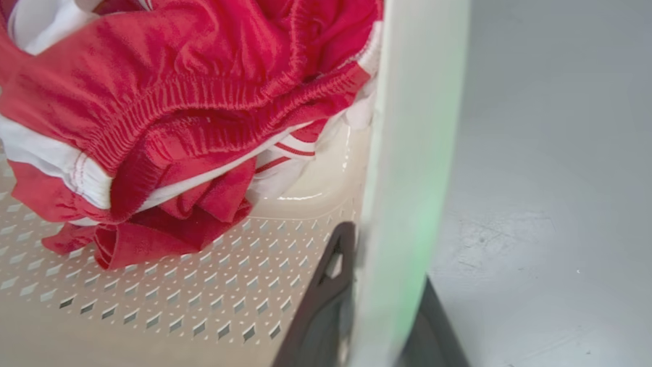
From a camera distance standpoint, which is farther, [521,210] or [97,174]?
[521,210]

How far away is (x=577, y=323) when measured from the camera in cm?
24.9

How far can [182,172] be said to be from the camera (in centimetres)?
17.2

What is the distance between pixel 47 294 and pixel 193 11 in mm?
156

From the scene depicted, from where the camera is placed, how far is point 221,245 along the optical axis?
0.695 ft

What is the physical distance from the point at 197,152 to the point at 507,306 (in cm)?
24.7

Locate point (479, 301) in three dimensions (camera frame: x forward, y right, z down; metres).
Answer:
(0.268, 0.122, 0.094)

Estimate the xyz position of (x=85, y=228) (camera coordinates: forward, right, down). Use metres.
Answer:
(0.194, -0.125, 0.024)

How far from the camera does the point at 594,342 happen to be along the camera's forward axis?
0.825 feet

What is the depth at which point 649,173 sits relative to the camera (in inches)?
7.37

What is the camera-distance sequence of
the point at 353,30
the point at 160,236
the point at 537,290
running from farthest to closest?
the point at 537,290 → the point at 160,236 → the point at 353,30

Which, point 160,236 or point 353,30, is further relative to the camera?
point 160,236

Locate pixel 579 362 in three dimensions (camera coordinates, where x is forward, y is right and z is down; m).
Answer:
(0.264, 0.212, 0.149)

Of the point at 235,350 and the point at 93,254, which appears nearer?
the point at 235,350

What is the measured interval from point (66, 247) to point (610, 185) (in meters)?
0.313

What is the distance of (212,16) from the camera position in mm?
146

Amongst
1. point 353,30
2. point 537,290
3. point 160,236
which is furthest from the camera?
point 537,290

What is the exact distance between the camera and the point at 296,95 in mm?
157

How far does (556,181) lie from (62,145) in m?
0.252

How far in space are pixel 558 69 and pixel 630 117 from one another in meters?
0.050

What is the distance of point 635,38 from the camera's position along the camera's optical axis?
0.167 metres

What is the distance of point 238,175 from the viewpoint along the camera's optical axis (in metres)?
0.198

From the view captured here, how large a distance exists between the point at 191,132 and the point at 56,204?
3.07 inches
